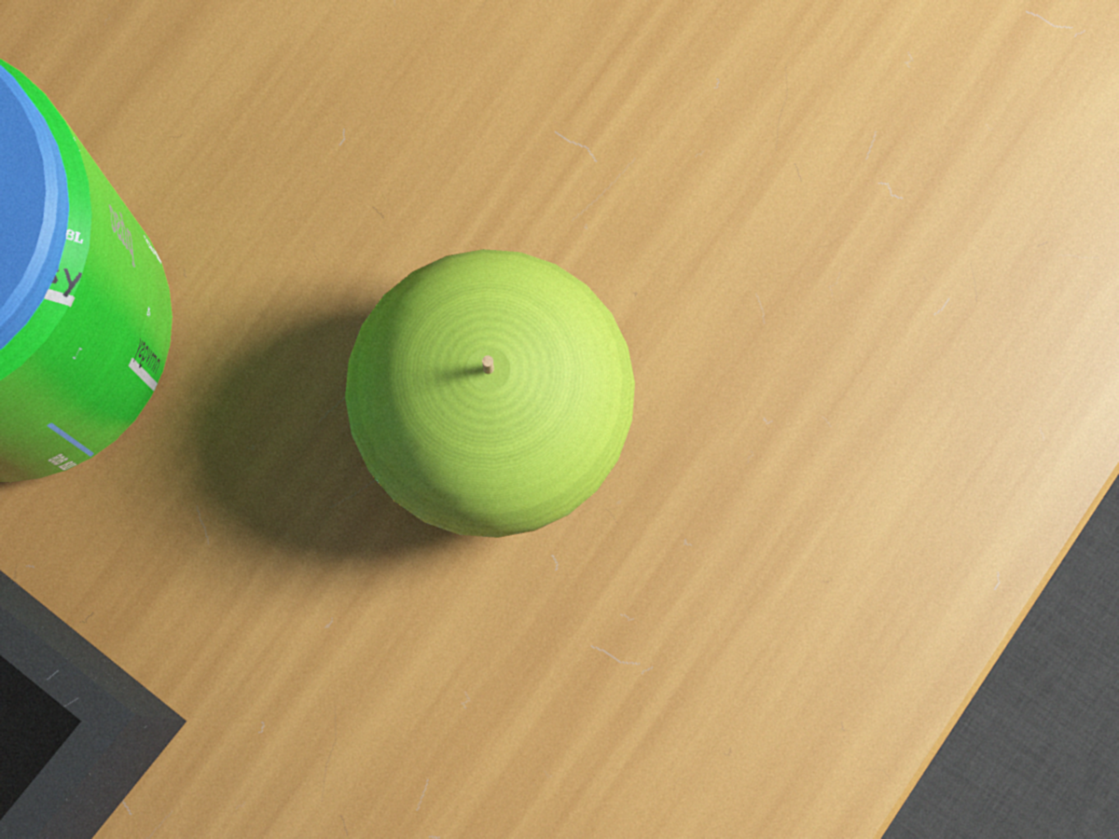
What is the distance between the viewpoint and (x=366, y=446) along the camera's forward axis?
517mm

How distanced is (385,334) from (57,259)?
0.092 m

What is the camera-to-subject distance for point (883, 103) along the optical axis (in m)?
0.580

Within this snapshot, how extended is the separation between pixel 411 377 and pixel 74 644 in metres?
0.107

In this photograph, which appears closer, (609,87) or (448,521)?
(448,521)

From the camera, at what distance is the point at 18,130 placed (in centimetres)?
43.8

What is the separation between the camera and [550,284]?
0.513 m

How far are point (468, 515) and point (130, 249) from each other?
0.102m

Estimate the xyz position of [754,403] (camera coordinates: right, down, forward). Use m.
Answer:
(0.052, -0.004, 0.566)

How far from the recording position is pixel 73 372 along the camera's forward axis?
19.03 inches

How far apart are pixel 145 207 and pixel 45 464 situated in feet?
0.257

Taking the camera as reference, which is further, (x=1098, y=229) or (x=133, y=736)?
(x=1098, y=229)

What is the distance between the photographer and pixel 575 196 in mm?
574

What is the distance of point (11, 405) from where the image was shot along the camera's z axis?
471mm

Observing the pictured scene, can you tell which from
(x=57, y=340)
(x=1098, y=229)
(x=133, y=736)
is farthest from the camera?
(x=1098, y=229)

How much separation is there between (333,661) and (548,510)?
0.258 feet

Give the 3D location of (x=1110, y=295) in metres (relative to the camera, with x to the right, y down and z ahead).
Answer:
(0.148, -0.033, 0.573)

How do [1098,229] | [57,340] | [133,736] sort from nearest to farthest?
[57,340] < [133,736] < [1098,229]

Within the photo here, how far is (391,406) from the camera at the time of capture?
0.505 meters

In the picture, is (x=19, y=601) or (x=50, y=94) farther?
(x=50, y=94)

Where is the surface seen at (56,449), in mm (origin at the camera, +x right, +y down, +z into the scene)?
(-125, 8, 528)

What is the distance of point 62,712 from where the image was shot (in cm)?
54.7
